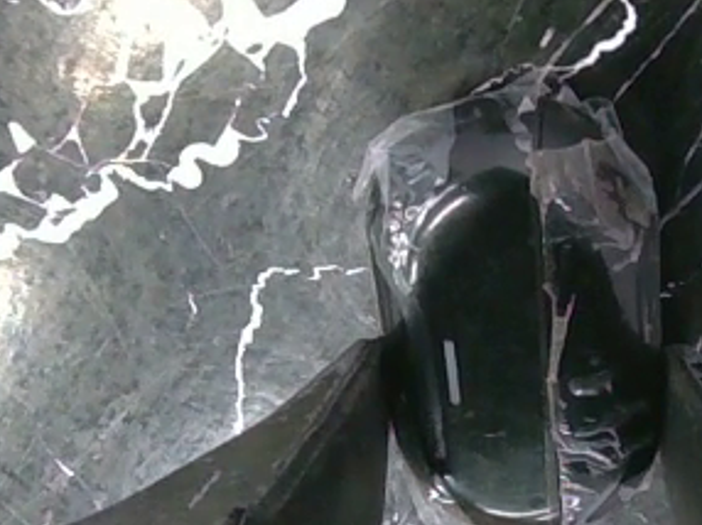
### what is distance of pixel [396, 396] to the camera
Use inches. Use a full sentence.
Pixel [396, 396] has a depth from the camera of 5.5 inches.

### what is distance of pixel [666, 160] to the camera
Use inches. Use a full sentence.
Pixel [666, 160] has a depth from the camera of 5.2 inches.

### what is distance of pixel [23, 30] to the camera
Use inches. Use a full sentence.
Pixel [23, 30] has a depth from the camera of 6.0 inches.

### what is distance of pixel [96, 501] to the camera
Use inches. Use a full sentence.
Pixel [96, 501] has a depth from the camera of 7.5 inches.

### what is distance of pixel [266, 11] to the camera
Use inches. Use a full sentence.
Pixel [266, 11] has a depth from the camera of 5.5 inches.

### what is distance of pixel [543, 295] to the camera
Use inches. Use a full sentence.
Pixel [543, 295] has a depth from the camera of 4.6 inches.

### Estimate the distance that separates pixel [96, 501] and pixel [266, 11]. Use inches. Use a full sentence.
The actual distance between pixel [96, 501] and pixel [266, 11] is close to 4.0 inches.

